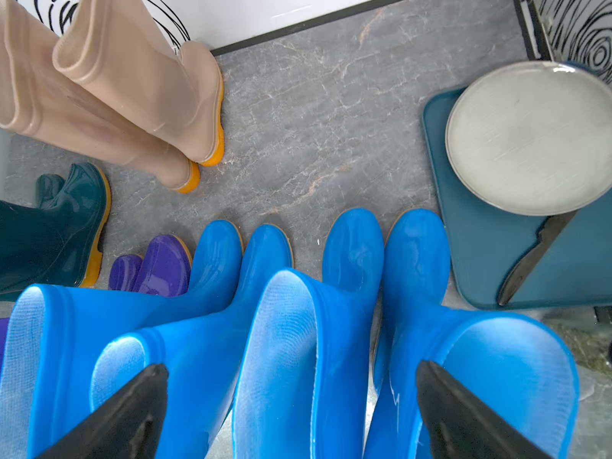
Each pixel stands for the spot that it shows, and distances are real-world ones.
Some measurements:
Say how far the spot at pixel column 64, row 299 is from the spot at pixel column 165, row 243.
About 255 millimetres apart.
Nearer to camera: the spot at pixel column 189, row 201, or the spot at pixel column 436, row 279?
The spot at pixel column 436, row 279.
Can you tell if the spot at pixel column 453, row 238 is more than 160 millimetres away from the camera? Answer yes or no.
Yes
Tell me whether the spot at pixel column 165, row 243 is closer to the camera than the spot at pixel column 422, row 375. Answer yes or no.
No
Which sits closer to the camera, the spot at pixel column 282, row 66 or the spot at pixel column 64, row 299, in this frame?
The spot at pixel column 64, row 299 is nearer.
